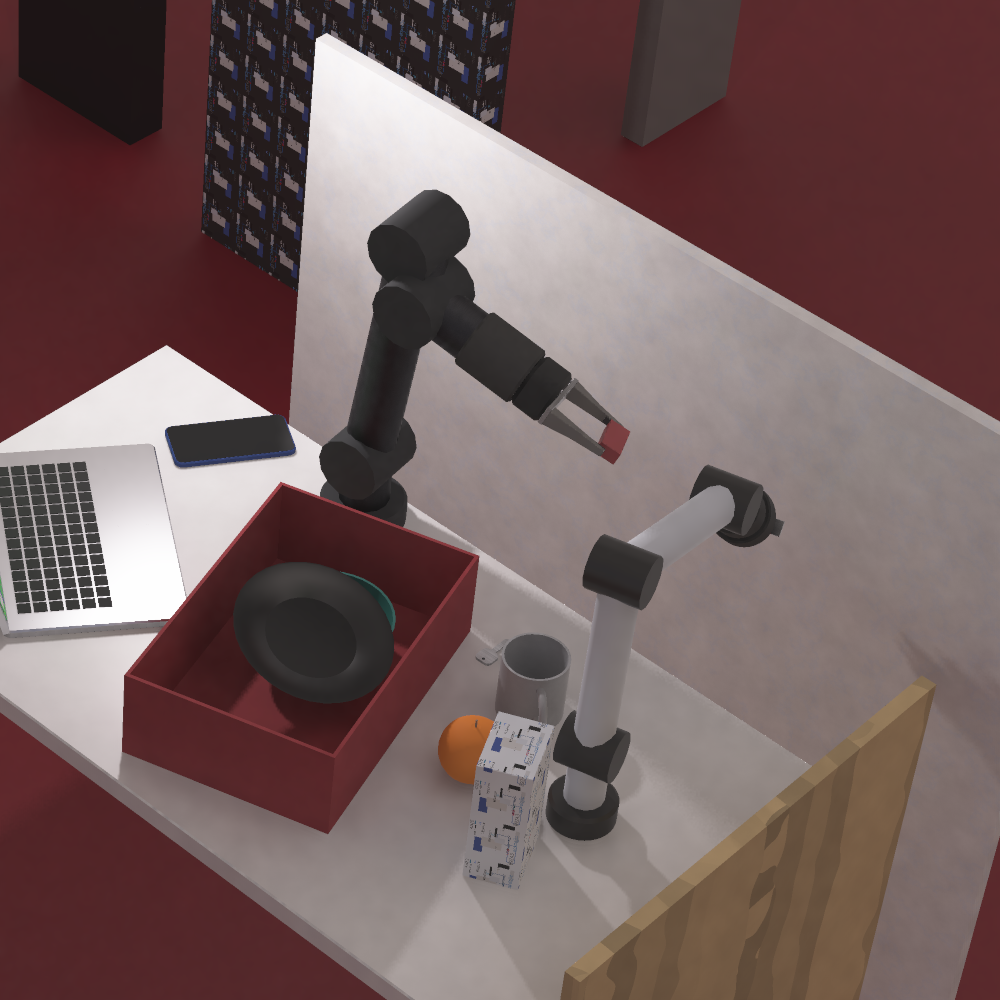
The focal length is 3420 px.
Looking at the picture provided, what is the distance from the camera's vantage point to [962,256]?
6.161 metres

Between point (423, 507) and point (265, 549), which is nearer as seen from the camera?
point (265, 549)

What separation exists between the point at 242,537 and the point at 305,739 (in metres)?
0.256

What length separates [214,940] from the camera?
476.4 cm

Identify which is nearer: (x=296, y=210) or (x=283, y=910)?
(x=283, y=910)

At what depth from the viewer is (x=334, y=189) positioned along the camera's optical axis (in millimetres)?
4472

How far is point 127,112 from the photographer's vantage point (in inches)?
241.33

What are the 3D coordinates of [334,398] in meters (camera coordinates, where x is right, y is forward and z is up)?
(-0.226, 4.677, 0.139)

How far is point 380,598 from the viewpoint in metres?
4.011

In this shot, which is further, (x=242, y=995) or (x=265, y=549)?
(x=242, y=995)

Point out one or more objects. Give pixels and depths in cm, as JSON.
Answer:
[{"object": "box", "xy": [508, 800], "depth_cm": 367.3}, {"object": "block", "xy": [613, 441], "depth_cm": 387.5}]

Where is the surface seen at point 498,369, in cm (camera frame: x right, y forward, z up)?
(-0.2, 386.5, 14.7)

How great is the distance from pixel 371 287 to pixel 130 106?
172.8 centimetres

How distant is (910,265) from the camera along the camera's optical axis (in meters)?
6.125

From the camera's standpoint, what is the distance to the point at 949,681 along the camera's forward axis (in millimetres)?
4120

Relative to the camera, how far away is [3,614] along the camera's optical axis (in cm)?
395.7

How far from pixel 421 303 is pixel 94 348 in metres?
1.974

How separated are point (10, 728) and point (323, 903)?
56.23 inches
